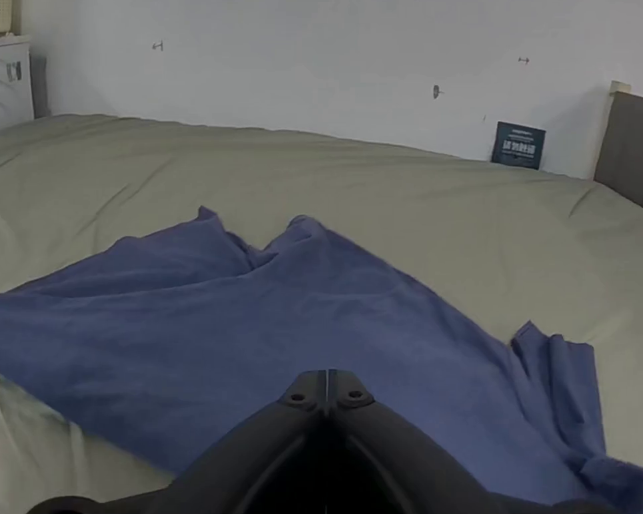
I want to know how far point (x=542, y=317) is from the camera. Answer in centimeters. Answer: 42.1 centimeters
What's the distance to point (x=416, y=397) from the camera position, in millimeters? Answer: 319 millimeters
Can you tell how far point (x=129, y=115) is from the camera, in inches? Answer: 51.1 inches
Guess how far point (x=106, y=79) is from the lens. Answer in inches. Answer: 48.7 inches
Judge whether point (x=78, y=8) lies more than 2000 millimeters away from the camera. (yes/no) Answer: no
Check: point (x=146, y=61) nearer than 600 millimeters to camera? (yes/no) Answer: no
